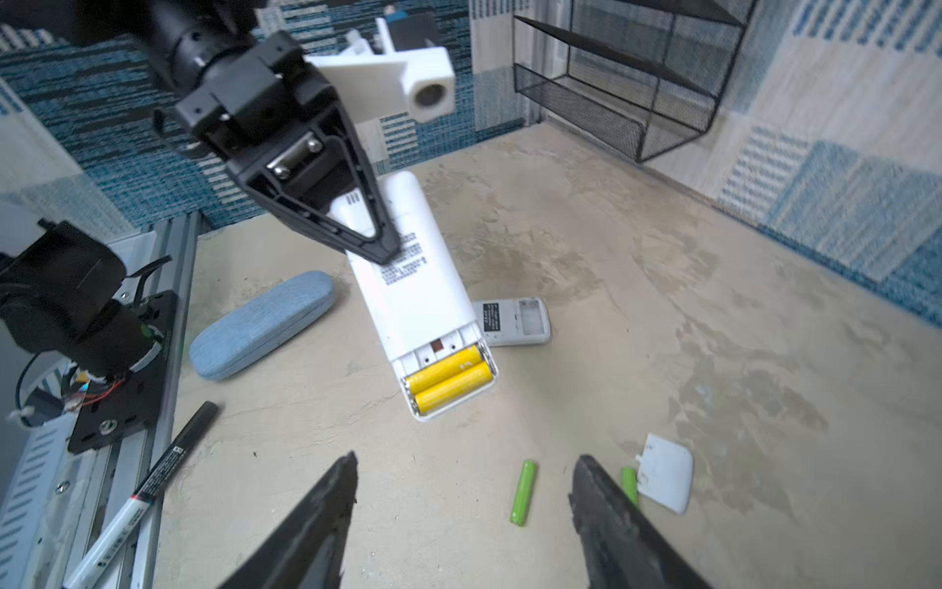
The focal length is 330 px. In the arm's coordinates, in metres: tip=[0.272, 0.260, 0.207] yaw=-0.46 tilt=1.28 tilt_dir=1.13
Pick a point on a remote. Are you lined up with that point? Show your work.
Remote: at (417, 296)
Where the gripper would land, going straight down: (481, 586)
Error right in the picture ≈ -0.026 m
Error up in the picture ≈ 0.098 m
Picture right, in the arm's axes = (cos(yaw), sin(yaw)) = (cos(-0.46), sin(-0.46)) = (0.896, -0.444)
Picture up, in the arm's axes = (-sin(yaw), cos(yaw)) = (0.444, 0.896)
Move = error right * picture right + error up * picture up = -0.026 * (0.896, -0.444) + 0.098 * (0.444, 0.896) = (0.020, 0.099) m
Target = tip + move = (0.272, 0.260) + (0.020, 0.099) = (0.292, 0.359) m
Length of the move = sqrt(0.020^2 + 0.099^2) = 0.101 m
Lined up (within 0.02 m)? 0.101 >= 0.02, so no
